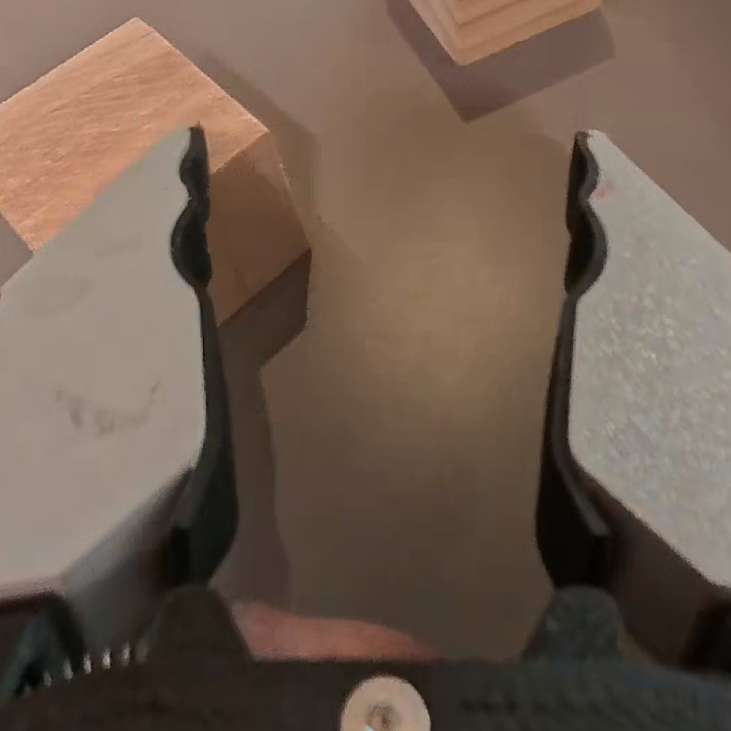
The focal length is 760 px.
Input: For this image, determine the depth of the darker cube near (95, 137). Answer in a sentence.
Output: The darker cube near (95, 137) has a depth from the camera of 15.5 cm.
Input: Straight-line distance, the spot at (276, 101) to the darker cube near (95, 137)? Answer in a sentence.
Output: The spot at (276, 101) and the darker cube near (95, 137) are 7.5 cm apart.
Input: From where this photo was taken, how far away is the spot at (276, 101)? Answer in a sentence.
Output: The spot at (276, 101) has a depth from the camera of 21.6 cm.
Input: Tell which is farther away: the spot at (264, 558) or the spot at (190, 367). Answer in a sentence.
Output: Of the spot at (264, 558) and the spot at (190, 367), the one farther from the camera is the spot at (264, 558).
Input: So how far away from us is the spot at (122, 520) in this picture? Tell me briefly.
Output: The spot at (122, 520) is at a depth of 7.2 cm.
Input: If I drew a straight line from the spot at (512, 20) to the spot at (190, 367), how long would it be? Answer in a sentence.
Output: Measured point to point, the spot at (512, 20) and the spot at (190, 367) are 16.8 cm apart.
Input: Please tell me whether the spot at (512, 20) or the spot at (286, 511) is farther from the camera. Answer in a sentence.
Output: Of the spot at (512, 20) and the spot at (286, 511), the one sitting further away is the spot at (512, 20).
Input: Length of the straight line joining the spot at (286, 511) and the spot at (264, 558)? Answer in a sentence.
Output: The spot at (286, 511) and the spot at (264, 558) are 1.0 cm apart.
